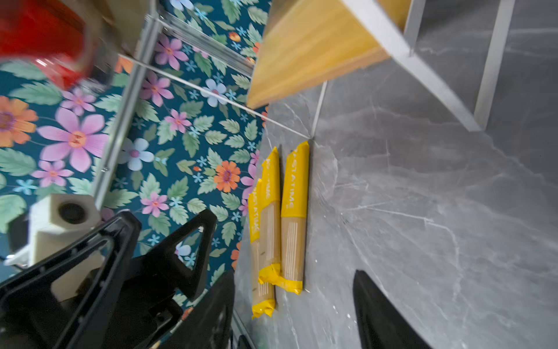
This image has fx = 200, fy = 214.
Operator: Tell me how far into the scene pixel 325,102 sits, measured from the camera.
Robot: about 42.8 cm
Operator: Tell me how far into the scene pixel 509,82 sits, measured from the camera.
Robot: about 18.9 cm
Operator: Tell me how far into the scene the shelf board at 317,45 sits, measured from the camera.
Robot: about 18.8 cm
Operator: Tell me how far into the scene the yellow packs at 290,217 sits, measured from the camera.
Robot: about 39.6 cm
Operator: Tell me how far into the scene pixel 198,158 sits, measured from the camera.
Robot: about 65.5 cm
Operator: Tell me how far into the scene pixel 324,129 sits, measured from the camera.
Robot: about 41.1 cm
